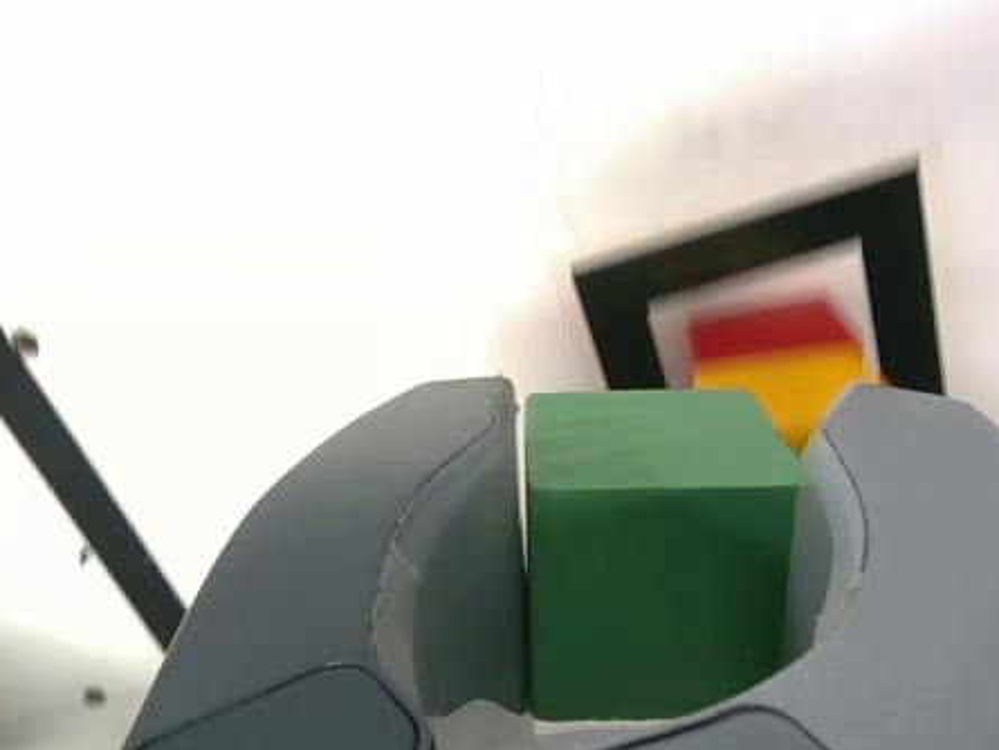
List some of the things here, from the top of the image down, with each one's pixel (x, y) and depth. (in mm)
black square frame: [885, 212]; 239 mm
red block: [811, 322]; 240 mm

